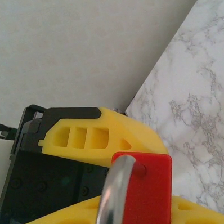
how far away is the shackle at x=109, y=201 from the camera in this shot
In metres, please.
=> 0.061 meters
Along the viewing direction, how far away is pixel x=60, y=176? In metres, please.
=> 0.143 meters
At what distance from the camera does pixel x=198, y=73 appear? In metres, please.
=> 0.415 meters
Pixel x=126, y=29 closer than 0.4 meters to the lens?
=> No
